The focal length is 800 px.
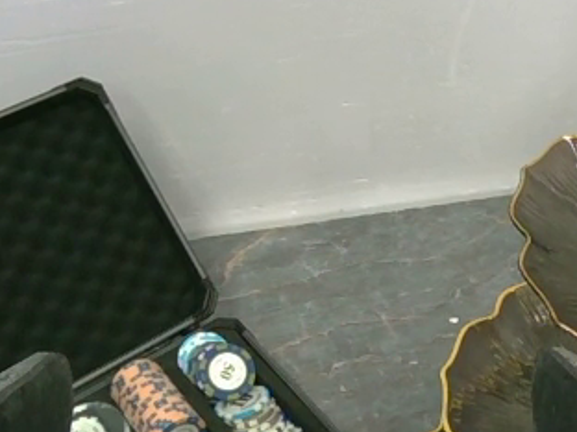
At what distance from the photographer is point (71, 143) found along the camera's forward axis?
0.617 meters

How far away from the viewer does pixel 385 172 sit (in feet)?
2.523

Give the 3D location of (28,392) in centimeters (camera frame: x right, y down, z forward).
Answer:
(-4.1, 2.8, 12.6)

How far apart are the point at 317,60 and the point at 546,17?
198 millimetres

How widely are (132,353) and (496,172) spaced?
0.396 meters

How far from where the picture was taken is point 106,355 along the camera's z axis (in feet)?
1.934

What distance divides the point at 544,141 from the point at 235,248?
1.013 feet

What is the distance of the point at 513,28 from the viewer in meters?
0.690

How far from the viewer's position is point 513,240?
2.318ft

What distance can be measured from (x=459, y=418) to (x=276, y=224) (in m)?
0.389

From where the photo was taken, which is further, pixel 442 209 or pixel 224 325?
pixel 442 209

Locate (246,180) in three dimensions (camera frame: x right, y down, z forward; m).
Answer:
(-0.039, -0.033, 0.763)

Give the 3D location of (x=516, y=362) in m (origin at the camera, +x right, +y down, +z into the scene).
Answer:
(0.125, 0.081, 0.430)

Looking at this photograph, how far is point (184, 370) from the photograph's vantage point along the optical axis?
0.564 metres

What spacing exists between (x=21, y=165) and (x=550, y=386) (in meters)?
0.535

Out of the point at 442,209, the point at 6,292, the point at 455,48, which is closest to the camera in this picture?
the point at 6,292

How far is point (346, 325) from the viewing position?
0.649 meters

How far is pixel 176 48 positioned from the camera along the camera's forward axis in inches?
26.82

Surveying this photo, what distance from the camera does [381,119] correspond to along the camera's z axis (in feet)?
2.409

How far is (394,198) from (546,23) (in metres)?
0.206

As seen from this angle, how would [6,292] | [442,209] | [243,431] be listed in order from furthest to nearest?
1. [442,209]
2. [6,292]
3. [243,431]

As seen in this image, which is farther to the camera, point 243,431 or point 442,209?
point 442,209

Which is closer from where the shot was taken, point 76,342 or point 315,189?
point 76,342
